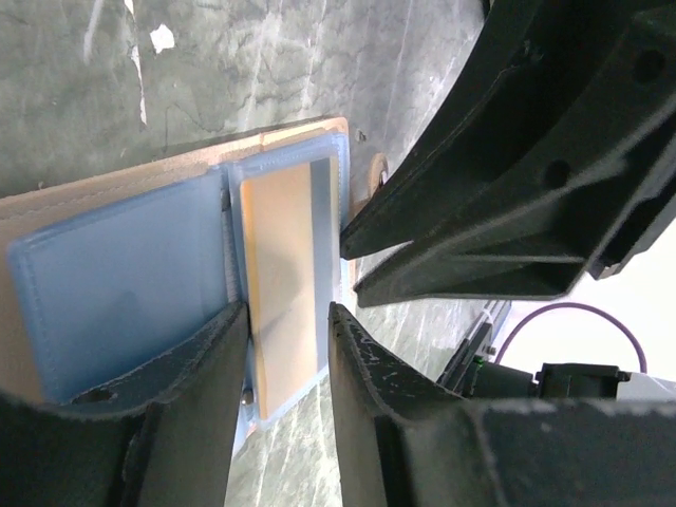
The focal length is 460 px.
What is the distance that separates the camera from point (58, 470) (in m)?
0.042

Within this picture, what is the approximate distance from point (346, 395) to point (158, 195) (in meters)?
0.065

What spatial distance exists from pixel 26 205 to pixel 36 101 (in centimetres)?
2.1

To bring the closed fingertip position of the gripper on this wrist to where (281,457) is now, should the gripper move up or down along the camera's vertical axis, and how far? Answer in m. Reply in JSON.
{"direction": "down", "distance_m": 0.071}

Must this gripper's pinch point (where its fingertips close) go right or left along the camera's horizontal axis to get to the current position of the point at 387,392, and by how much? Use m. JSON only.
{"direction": "right", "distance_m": 0.025}

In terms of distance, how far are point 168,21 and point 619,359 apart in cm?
76.0

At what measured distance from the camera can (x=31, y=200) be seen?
3.38 inches

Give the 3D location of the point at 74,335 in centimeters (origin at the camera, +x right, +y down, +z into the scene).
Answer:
(-5.7, 1.8, 9.4)

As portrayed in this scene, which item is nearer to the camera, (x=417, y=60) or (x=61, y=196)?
(x=61, y=196)

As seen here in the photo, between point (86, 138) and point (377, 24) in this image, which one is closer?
point (86, 138)

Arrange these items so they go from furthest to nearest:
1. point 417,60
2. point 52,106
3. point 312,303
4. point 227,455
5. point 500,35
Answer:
point 417,60 > point 312,303 > point 500,35 > point 227,455 > point 52,106

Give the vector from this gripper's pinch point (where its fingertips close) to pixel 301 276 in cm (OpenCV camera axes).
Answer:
(0.4, -1.0, 1.7)

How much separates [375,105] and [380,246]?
73mm

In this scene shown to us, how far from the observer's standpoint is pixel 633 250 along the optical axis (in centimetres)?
16.7

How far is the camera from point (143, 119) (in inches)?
4.29

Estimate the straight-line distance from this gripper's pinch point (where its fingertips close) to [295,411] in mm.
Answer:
72

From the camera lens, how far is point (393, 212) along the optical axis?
0.591 feet

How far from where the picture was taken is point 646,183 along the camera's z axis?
0.437 ft

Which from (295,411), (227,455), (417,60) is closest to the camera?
(227,455)

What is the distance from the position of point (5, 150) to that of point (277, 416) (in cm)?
12.6

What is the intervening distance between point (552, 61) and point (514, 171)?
4.2 cm

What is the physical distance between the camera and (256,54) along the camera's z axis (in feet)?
0.463

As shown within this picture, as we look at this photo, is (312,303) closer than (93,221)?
No

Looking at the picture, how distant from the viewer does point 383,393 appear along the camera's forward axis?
0.251 feet

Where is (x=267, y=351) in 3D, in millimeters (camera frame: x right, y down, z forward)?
(-24, 33, 155)

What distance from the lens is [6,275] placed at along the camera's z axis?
0.082 m

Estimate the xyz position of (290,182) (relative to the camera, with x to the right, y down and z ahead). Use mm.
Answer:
(-16, -23, 150)
